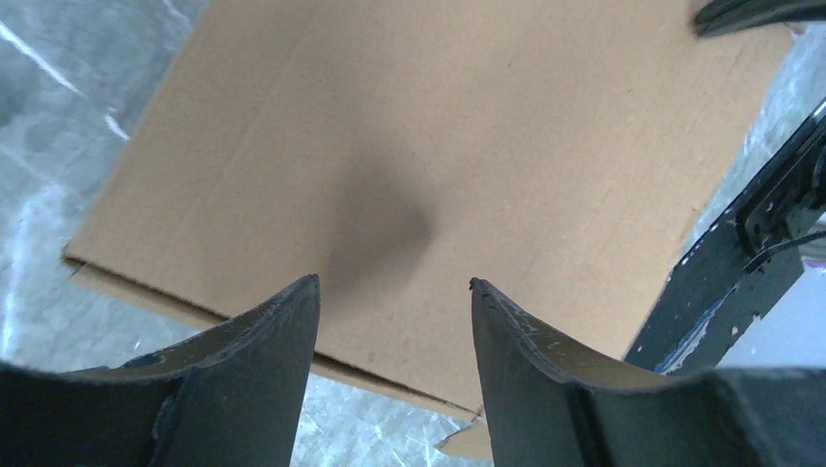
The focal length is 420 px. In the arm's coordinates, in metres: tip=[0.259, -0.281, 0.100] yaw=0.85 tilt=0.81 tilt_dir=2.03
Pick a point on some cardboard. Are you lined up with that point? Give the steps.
Cardboard: pixel (402, 148)
Where the gripper would land if lowered vertically: (373, 269)
Gap right in the image ≈ 0.011 m
Gap up in the image ≈ 0.050 m
Image right, in the arm's axes = (cos(yaw), sin(yaw)) = (cos(0.85), sin(0.85)) = (0.660, 0.751)
Image up, in the arm's axes = (-sin(yaw), cos(yaw)) = (-0.751, 0.660)
Move = gap right · image right + gap up · image up = 0.011 · (0.660, 0.751) + 0.050 · (-0.751, 0.660) = (-0.030, 0.041) m
Goal = tip + move = (0.259, -0.281) + (-0.030, 0.041) = (0.229, -0.240) m
Length of the move = √((-0.030)² + 0.041²) = 0.051 m
Lined up (within 0.02 m)? 0.051 ≥ 0.02, so no
